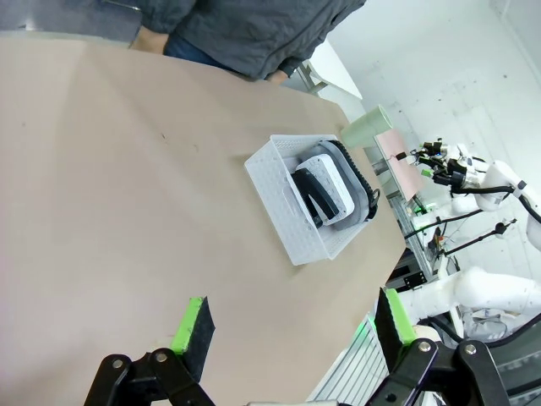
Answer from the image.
Question: What's the depth to the shallow white perforated plastic basket at (x=283, y=216)?
Answer: 19.2 in

Question: In this image, is the spot at pixel (x=357, y=303) over 60 in away from the camera?
Answer: nope

Question: The spot at pixel (x=533, y=172) is how far from the camera?
Answer: 79.3 in

Question: What's the distance from my viewpoint to the spot at pixel (x=156, y=200)?
Answer: 13.9 in

Question: Okay, the spot at pixel (x=472, y=349) versus the spot at pixel (x=383, y=52): which one's closer to the camera?
Answer: the spot at pixel (x=472, y=349)

